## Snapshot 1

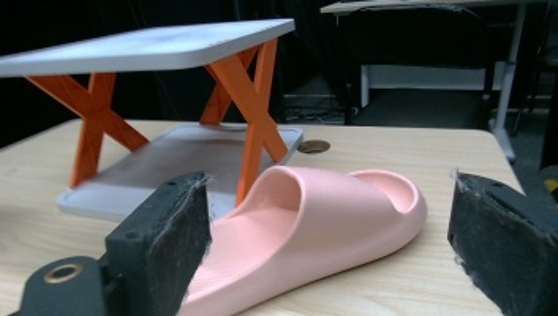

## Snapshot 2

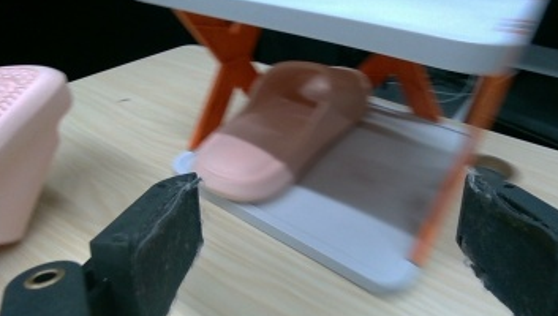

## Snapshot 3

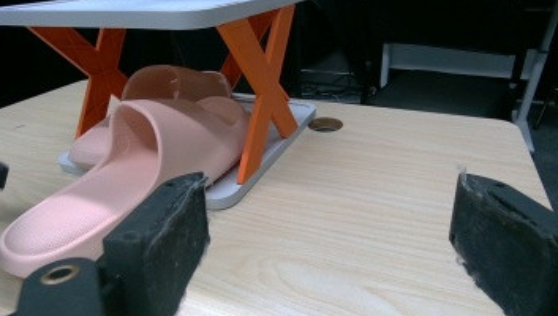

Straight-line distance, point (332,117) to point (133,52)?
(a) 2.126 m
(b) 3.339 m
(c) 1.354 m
(c) 1.354 m

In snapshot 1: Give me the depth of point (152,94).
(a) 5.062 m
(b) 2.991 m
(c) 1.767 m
(c) 1.767 m

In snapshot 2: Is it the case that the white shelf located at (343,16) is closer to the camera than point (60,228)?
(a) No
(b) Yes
(b) Yes

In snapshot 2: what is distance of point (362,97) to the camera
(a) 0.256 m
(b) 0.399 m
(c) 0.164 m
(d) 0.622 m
(b) 0.399 m

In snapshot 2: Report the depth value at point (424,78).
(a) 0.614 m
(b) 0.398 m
(b) 0.398 m

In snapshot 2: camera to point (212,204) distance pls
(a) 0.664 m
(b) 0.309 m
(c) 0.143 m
(b) 0.309 m

